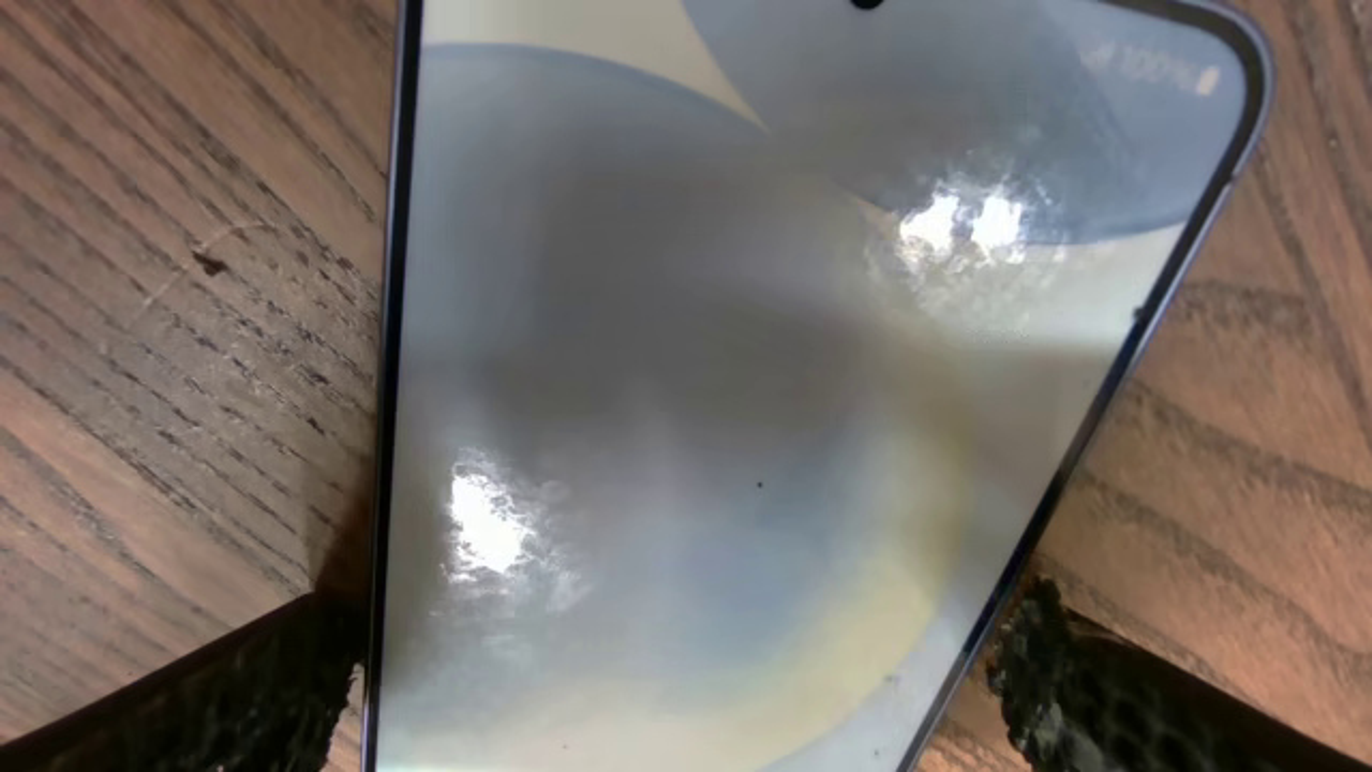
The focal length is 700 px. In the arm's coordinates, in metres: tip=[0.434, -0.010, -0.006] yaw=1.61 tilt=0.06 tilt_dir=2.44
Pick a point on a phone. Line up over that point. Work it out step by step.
Phone: pixel (798, 228)
Spot straight below the gripper: (680, 620)
Error right in the picture ≈ 0.013 m
Error up in the picture ≈ 0.055 m
Picture right, in the arm's axes = (cos(yaw), sin(yaw)) = (cos(1.61), sin(1.61)) = (-0.039, 0.999)
Picture up, in the arm's axes = (-sin(yaw), cos(yaw)) = (-0.999, -0.039)
Move = error right × picture right + error up × picture up = 0.013 × (-0.039, 0.999) + 0.055 × (-0.999, -0.039) = (-0.055, 0.011) m
Target = tip + move = (0.434, -0.010) + (-0.055, 0.011) = (0.379, 0.001) m
Distance to move = √((-0.055)² + 0.011²) = 0.056 m
Lined up before the move (within 0.02 m)? 0.056 ≥ 0.02, so no
